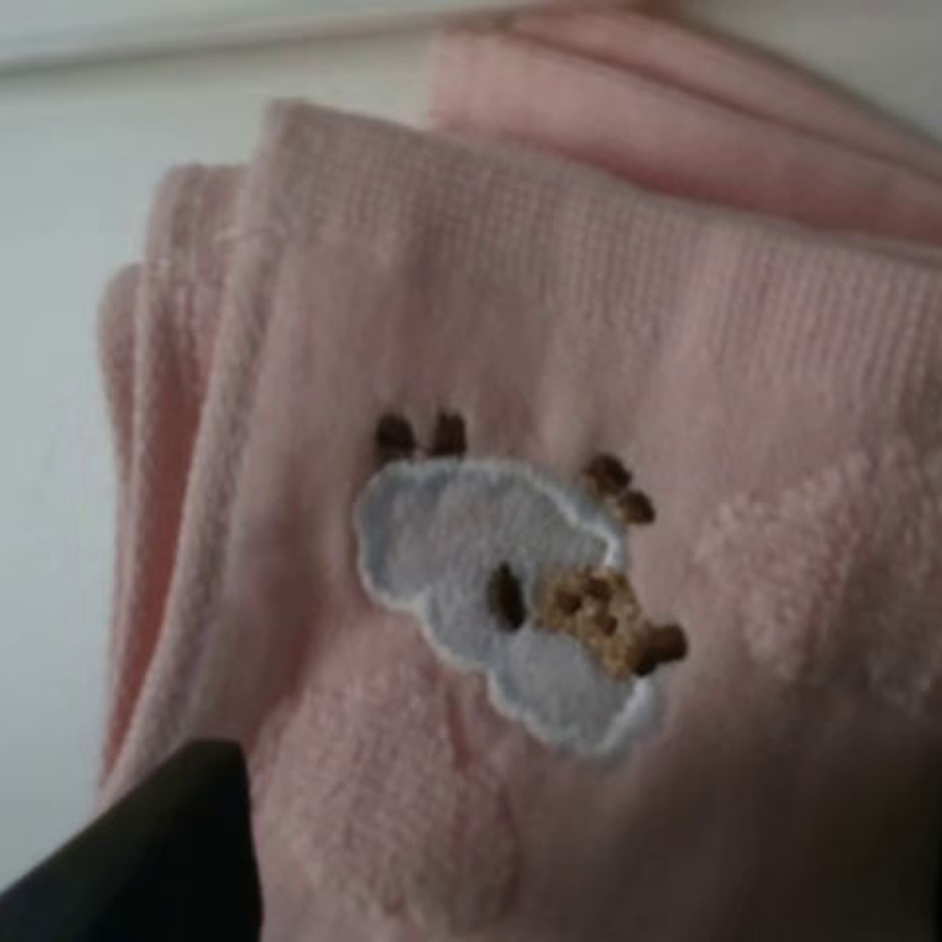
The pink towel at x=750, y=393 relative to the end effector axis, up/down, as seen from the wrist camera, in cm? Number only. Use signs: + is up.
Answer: 3.6
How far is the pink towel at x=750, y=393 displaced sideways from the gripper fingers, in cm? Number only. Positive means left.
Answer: -1.6
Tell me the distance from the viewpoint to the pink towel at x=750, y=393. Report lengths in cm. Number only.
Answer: 12.2
